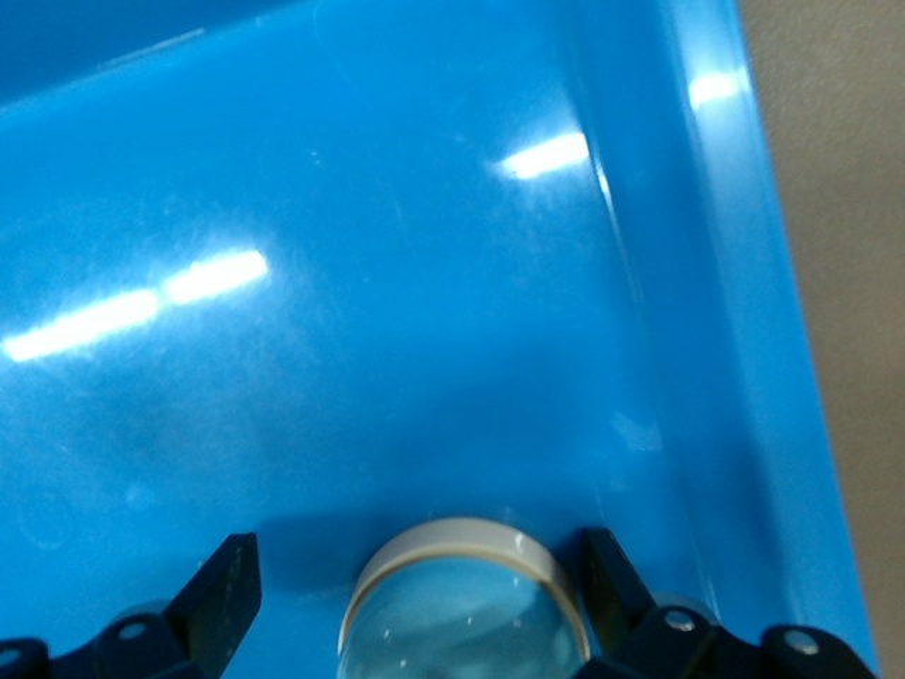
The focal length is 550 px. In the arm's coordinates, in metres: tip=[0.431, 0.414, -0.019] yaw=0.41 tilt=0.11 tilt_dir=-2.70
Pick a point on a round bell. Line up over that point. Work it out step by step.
Round bell: at (467, 610)
Going straight down, the gripper lands at: (419, 541)
Offset right in the image: about 0.017 m
Offset up in the image: about 0.005 m (as if seen from straight overhead; perspective puts the point's pixel below the landing spot)
Image right, in the arm's axes = (cos(yaw), sin(yaw)) = (cos(0.41), sin(0.41)) = (0.917, 0.399)
Image up, in the arm's axes = (-sin(yaw), cos(yaw)) = (-0.399, 0.917)
Move = offset right * image right + offset up * image up = 0.017 * (0.917, 0.399) + 0.005 * (-0.399, 0.917) = (0.014, 0.011) m
New position = tip + move = (0.431, 0.414) + (0.014, 0.011) = (0.445, 0.425) m
Length of the move = sqrt(0.014^2 + 0.011^2) = 0.018 m
Lined up before the move (within 0.02 m)? 0.018 < 0.02, so yes
